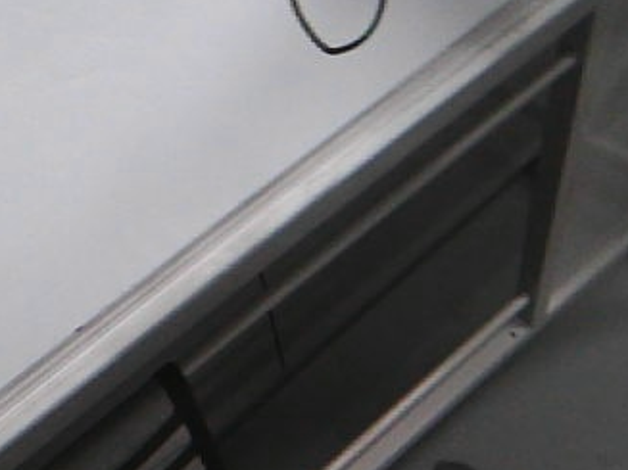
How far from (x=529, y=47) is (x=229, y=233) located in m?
0.168

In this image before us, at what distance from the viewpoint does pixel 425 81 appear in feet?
1.330

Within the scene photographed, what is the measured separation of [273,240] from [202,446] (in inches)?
6.86

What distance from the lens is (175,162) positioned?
35.2cm

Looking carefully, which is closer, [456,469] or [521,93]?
[456,469]

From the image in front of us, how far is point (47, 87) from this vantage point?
321 millimetres

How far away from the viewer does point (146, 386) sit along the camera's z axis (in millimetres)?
448

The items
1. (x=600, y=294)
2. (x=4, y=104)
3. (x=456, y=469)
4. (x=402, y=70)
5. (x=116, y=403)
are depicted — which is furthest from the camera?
(x=600, y=294)

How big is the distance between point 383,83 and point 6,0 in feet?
0.515

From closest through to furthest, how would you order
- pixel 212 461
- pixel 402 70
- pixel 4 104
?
pixel 4 104 < pixel 402 70 < pixel 212 461

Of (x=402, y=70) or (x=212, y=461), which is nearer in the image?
(x=402, y=70)

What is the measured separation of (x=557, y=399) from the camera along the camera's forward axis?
4.035 feet

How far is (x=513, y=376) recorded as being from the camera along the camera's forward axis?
49.29 inches

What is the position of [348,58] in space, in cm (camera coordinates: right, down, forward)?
(1.3, -7.1, 38.5)

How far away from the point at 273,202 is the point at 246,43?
62mm

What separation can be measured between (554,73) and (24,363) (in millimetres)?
356

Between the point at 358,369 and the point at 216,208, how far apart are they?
0.939 metres

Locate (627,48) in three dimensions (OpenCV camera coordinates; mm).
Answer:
(187, -112, 603)

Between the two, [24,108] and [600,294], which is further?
[600,294]

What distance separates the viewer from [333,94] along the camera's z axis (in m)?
0.384

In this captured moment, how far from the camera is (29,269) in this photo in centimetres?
32.7

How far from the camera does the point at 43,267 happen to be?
0.329 metres

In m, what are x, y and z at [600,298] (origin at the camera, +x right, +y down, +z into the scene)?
(0.377, 0.085, 1.315)
